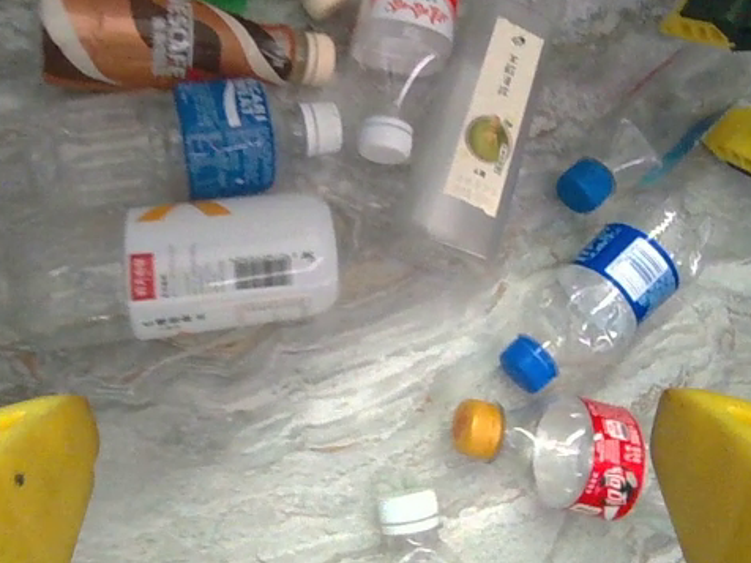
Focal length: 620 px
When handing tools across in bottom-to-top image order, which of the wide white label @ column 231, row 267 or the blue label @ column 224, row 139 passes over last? the blue label
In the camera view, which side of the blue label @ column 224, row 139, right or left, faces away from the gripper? left
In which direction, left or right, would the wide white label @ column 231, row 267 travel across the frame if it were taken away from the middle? left
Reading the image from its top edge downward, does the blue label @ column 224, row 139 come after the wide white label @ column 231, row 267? no
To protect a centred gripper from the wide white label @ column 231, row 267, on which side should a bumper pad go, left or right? left
